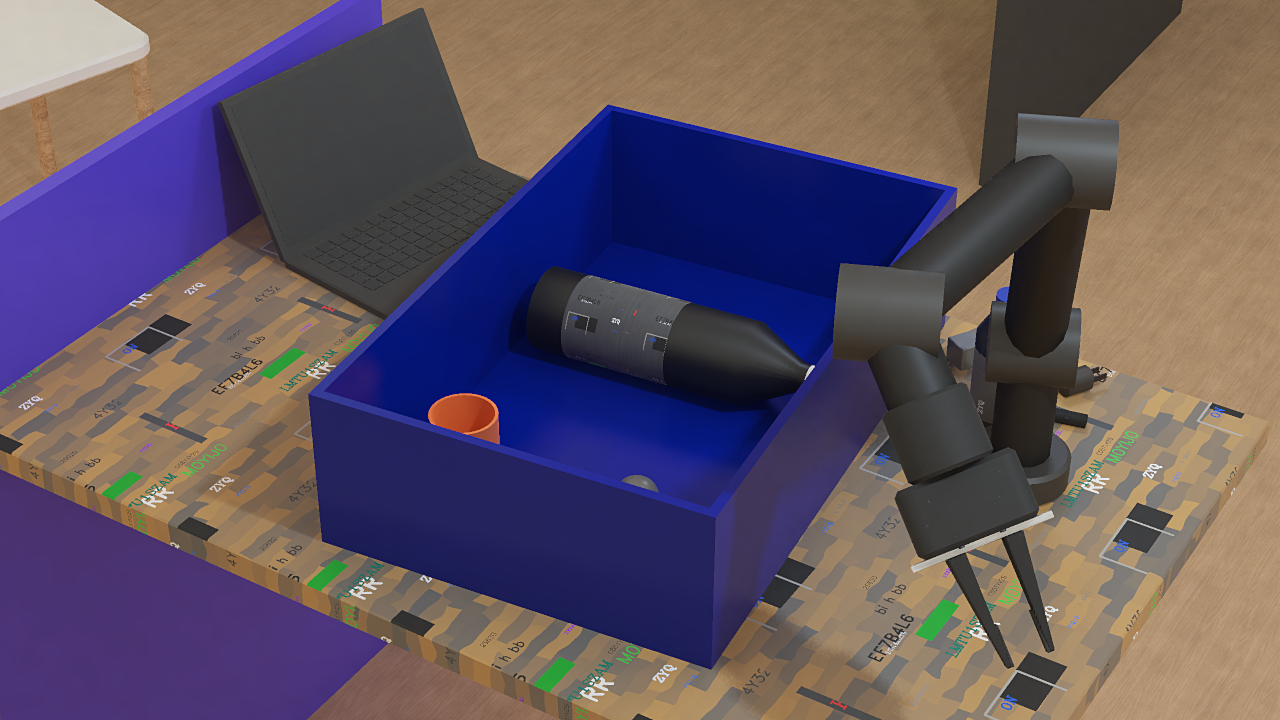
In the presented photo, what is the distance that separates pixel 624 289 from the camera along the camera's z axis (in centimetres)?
237.8

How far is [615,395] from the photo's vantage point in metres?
2.38

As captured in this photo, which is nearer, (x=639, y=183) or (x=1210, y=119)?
(x=639, y=183)

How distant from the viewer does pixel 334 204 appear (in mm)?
2613

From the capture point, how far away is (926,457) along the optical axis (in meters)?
1.79

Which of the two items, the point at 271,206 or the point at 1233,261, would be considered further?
the point at 1233,261

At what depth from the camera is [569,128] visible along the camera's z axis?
4.42 metres

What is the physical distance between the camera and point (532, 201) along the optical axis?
239.7 centimetres

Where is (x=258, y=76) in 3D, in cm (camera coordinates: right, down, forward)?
(-42.2, -31.4, 258.7)

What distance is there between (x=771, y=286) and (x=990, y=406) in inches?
13.20

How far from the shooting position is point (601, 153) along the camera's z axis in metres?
2.53

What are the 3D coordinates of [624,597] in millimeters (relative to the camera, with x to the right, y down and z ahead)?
(-14, 208, 2046)

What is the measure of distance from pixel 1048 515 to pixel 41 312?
1.11m

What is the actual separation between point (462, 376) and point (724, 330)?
268mm

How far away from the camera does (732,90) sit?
4552 mm

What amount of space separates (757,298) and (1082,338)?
57.46 inches

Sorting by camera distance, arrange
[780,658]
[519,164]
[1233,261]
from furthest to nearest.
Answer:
[519,164], [1233,261], [780,658]
